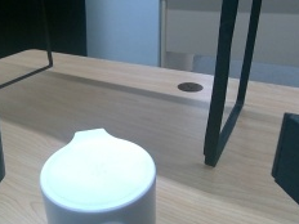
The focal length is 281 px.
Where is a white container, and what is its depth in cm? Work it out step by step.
Position in the image: (98, 202)
Opposite edges: (41, 193), (155, 193)
Span in pixels = 155 - 41 = 114 px
Real span ~ 6.1 cm
Depth = focal length * real span / span in pixels = 281 * 6.1 / 114 = 15.0 cm
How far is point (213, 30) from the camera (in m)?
1.68
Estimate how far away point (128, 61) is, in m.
2.09
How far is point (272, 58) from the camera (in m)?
1.58
